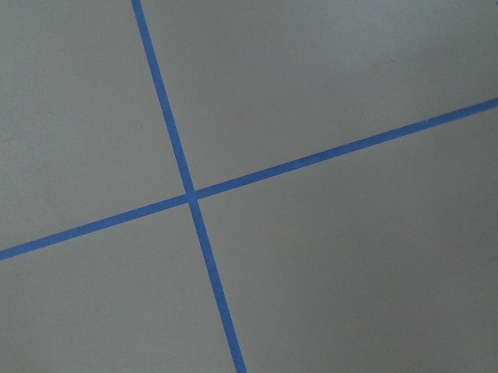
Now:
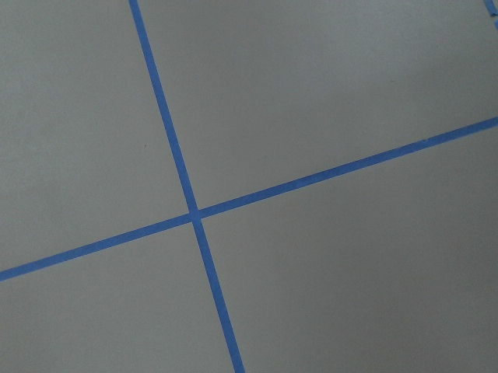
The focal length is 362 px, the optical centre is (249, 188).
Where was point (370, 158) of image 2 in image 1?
[369, 138]
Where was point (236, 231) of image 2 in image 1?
[233, 212]
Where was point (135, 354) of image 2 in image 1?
[129, 336]
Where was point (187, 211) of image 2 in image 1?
[183, 192]
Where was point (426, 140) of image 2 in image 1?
[426, 121]
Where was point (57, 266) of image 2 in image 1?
[51, 247]
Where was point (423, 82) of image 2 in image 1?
[424, 62]
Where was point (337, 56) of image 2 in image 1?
[336, 35]
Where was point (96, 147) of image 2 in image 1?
[90, 127]
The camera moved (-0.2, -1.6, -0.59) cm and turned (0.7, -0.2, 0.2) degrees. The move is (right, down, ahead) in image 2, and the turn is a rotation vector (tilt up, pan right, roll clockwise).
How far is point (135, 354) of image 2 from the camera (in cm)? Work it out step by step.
Same point in image 1: (129, 336)
Lens distortion: small
Corrected for the turn = (129, 336) rotated by (-0.7, 0.2, -0.2) degrees = (130, 341)
Parallax in y = 341 - 354 = -13 px
Pixels from centre = 341 - 188 = 153 px
Depth = (focal length × move down - pixels from centre × move ahead) / parallax = (362 × (-1.6) - 153 × (-0.59)) / (-13) = (-579.2 - (-90.27)) / (-13) = -488.93 / (-13) = 37.6 cm
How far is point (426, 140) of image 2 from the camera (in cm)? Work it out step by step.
Same point in image 1: (426, 121)
Lens distortion: small
Corrected for the turn = (426, 121) rotated by (-0.7, 0.2, -0.2) degrees = (427, 125)
Parallax in y = 125 - 140 = -15 px
Pixels from centre = 125 - 188 = -63 px
Depth = (focal length × move down - pixels from centre × move ahead) / parallax = (362 × (-1.6) - (-63) × (-0.59)) / (-15) = (-579.2 - 37.17) / (-15) = -616.37 / (-15) = 41.1 cm
